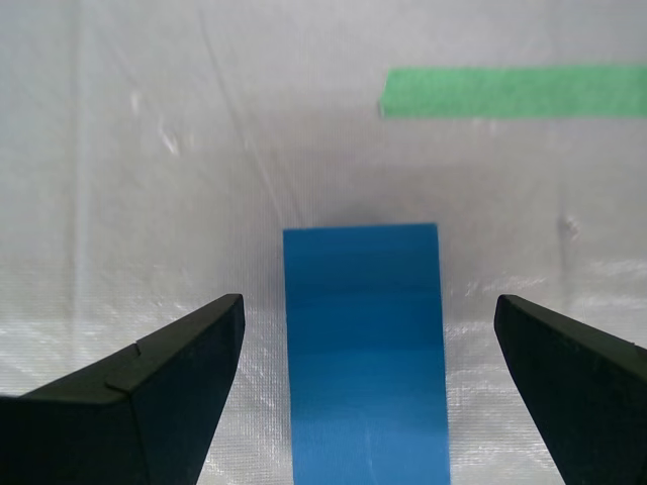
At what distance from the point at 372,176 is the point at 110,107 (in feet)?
0.321

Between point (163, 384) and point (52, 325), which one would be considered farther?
point (52, 325)

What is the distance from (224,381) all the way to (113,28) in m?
0.135

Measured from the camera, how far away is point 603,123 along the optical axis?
0.465ft

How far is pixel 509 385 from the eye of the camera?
0.452 feet

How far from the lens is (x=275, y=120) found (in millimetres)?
142

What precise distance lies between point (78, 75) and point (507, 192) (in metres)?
0.161

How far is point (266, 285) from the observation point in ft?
0.456

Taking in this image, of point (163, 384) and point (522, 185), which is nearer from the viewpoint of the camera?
point (163, 384)

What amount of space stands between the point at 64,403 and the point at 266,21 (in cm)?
14.0

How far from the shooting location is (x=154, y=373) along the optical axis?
63 millimetres

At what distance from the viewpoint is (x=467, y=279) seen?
0.458 feet

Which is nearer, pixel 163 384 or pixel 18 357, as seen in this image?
pixel 163 384

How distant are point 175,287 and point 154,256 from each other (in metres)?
0.013

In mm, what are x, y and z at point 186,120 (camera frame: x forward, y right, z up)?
(142, -52, 46)

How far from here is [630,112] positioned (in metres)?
0.142

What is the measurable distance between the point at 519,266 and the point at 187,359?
0.115m

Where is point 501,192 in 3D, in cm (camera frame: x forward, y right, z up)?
(14.1, 6.0, 2.0)

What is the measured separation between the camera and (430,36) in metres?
0.142

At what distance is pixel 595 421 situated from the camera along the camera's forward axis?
70 millimetres

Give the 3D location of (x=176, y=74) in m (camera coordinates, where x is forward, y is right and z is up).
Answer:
(0.142, -0.056, 0.063)
